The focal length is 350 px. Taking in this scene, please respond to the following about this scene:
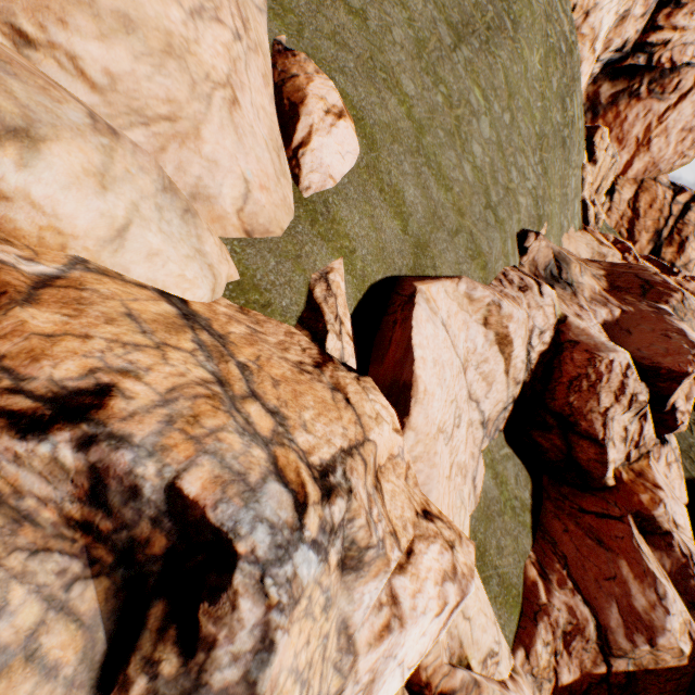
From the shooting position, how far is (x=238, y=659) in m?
2.46

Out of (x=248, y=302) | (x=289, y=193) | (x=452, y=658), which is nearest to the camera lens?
(x=248, y=302)

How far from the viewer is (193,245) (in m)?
5.40

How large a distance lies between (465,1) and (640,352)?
58.2 feet

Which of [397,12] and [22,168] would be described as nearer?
[22,168]

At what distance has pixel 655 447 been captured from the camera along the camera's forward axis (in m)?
16.9

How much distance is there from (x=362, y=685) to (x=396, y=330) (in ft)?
20.8

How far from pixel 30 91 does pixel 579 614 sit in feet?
57.8

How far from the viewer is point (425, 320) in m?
8.65

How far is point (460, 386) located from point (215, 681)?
9.25 meters

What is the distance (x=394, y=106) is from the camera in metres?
11.3

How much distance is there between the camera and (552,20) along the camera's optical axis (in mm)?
22422

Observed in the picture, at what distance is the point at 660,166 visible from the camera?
159 feet

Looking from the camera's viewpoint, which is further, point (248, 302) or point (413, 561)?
point (248, 302)

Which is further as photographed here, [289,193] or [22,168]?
[289,193]

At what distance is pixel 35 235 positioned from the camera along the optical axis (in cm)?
367

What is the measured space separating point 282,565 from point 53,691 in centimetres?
142

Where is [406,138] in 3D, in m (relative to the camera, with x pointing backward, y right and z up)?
(-11.34, 1.93, 6.82)

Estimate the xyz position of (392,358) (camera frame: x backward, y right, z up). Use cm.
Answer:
(-834, 108, -27)

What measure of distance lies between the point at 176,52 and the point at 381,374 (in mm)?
7107

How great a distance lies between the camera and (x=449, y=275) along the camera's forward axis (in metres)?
11.5

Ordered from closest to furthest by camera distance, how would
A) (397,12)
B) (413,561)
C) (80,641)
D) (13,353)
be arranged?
(80,641), (13,353), (413,561), (397,12)

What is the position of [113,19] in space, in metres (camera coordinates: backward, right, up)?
(-4.94, -3.33, 4.67)
